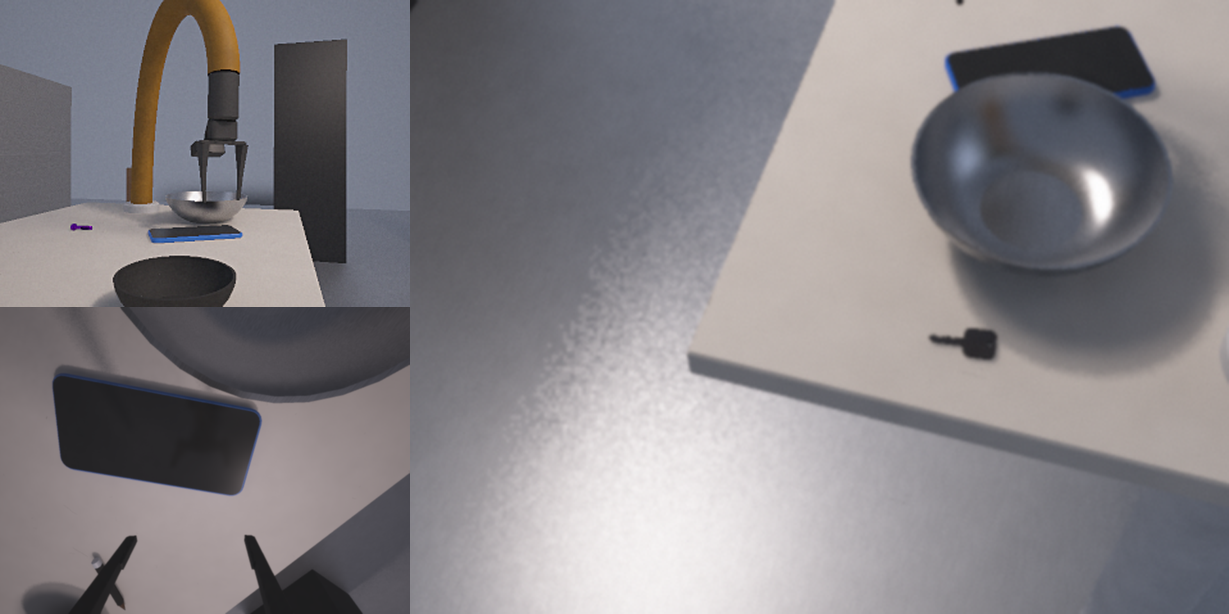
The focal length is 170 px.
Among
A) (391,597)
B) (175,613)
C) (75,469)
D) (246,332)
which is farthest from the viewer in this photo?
(391,597)

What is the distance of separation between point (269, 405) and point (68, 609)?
0.34m

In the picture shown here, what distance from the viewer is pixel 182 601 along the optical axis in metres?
0.21

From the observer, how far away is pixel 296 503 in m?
0.16

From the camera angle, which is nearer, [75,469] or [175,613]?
[75,469]

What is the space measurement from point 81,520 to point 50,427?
3.70 inches

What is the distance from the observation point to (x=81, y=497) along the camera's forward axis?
16.4 centimetres

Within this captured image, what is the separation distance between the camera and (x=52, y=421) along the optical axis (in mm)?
140

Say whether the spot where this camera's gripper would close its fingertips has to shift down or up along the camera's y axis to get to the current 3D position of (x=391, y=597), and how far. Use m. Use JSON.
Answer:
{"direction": "down", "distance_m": 0.830}

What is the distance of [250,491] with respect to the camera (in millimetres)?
158

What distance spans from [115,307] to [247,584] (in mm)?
285

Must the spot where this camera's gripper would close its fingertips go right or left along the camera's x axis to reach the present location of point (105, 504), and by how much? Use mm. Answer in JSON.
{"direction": "left", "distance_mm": 90}

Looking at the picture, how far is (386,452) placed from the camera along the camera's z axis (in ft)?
0.47

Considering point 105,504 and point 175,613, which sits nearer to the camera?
point 105,504

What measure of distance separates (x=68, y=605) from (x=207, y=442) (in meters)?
0.28

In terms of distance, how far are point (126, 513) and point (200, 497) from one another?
77 millimetres

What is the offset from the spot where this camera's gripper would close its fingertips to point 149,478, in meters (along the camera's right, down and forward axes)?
(-0.040, -0.028, 0.051)

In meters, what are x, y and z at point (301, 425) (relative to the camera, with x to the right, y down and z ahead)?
(0.078, -0.028, 0.137)

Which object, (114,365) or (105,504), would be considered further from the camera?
(105,504)

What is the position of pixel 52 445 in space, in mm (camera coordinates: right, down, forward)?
(-132, -13, 147)

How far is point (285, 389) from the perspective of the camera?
0.291ft

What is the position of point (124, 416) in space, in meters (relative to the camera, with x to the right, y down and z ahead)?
(-0.062, -0.034, 0.129)

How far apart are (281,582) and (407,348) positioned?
1324 mm

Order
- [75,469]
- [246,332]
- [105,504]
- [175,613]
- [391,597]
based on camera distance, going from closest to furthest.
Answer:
[246,332], [75,469], [105,504], [175,613], [391,597]

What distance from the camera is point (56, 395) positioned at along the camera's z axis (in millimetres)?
125

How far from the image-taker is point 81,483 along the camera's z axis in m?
0.16

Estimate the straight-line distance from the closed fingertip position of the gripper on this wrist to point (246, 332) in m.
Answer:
0.14
